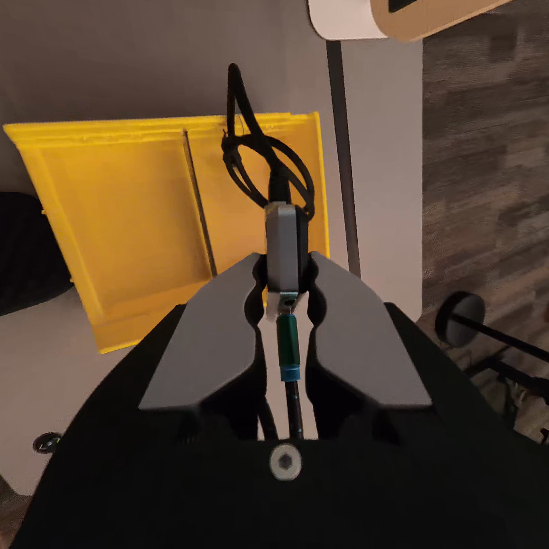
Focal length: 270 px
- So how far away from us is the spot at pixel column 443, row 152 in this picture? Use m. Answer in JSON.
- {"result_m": 1.376}
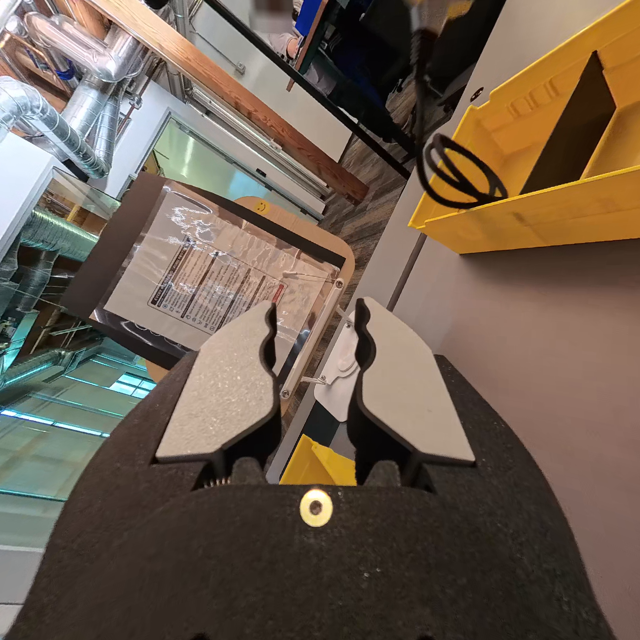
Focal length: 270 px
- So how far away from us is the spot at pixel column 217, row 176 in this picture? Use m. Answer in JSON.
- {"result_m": 4.159}
